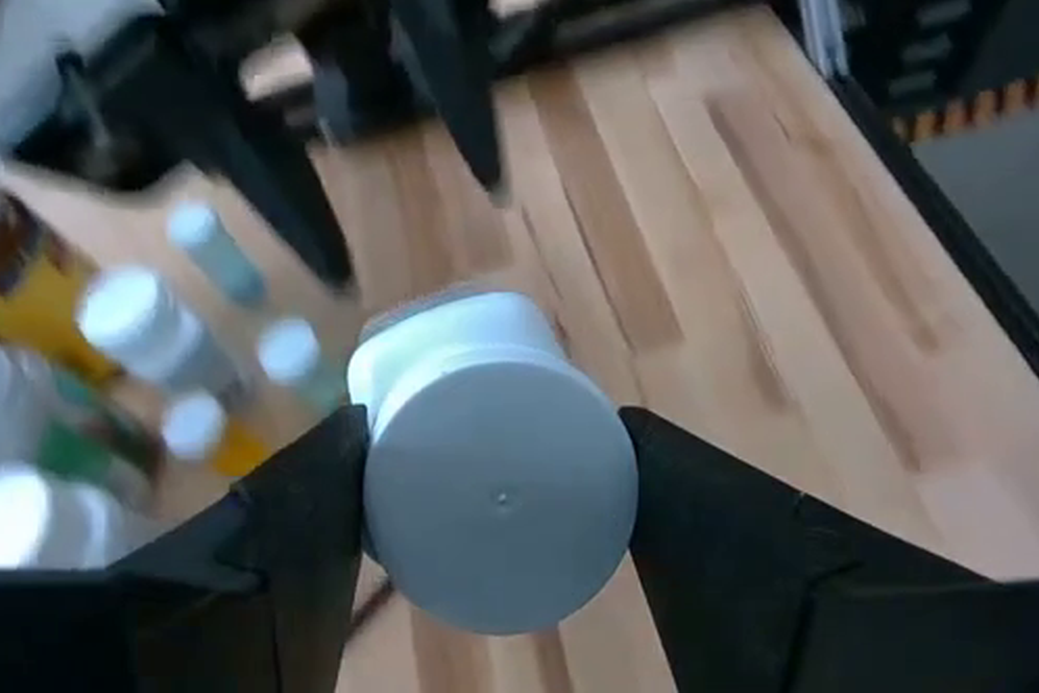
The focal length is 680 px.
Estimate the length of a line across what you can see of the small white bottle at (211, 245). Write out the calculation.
Physical span ≈ 7.1 cm
Edges: (175, 208), (266, 300)
Span in pixels = √((266 - 175)² + (300 - 208)²) = 129 px
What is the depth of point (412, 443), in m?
0.090
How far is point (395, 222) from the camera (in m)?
0.580
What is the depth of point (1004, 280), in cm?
43.0
